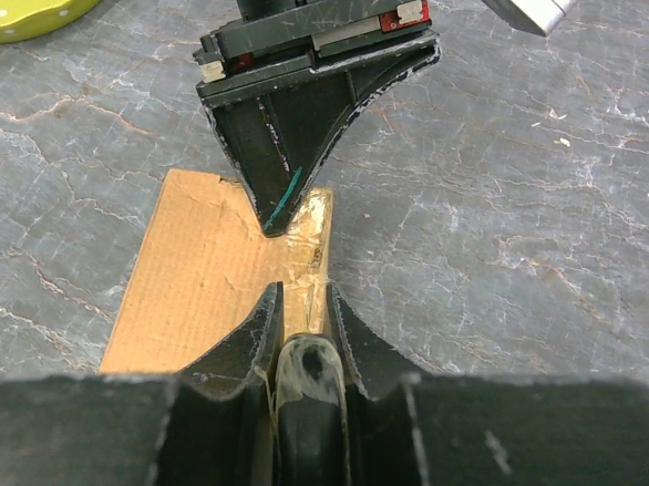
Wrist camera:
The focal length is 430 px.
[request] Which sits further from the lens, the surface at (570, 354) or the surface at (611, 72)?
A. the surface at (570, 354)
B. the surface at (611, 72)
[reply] B.
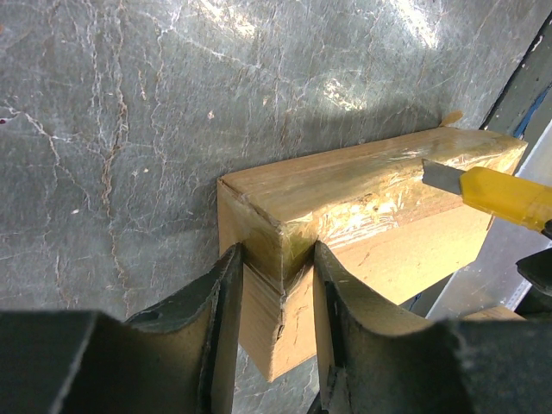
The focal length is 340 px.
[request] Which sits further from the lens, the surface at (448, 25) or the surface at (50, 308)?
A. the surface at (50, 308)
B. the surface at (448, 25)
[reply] B.
